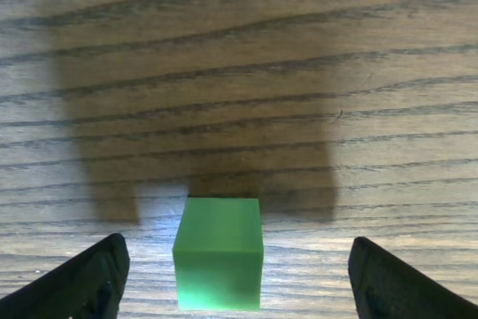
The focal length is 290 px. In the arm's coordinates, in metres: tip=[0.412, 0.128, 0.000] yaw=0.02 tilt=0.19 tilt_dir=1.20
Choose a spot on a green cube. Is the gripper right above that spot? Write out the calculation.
Green cube: pixel (219, 252)
Going straight down, the gripper lands at: (239, 248)
Gap right in the image ≈ -0.006 m
Gap up in the image ≈ 0.009 m
Image right, in the arm's axes = (cos(yaw), sin(yaw)) = (cos(0.02), sin(0.02)) = (1.000, 0.020)
Image up, in the arm's axes = (-sin(yaw), cos(yaw)) = (-0.020, 1.000)
Move = gap right × image right + gap up × image up = -0.006 × (1.000, 0.020) + 0.009 × (-0.020, 1.000) = (-0.006, 0.009) m
New position = tip + move = (0.412, 0.128) + (-0.006, 0.009) = (0.406, 0.137) m
Length of the move = √((-0.006)² + 0.009²) = 0.011 m
Lined up (within 0.02 m)? 0.011 < 0.02, so yes
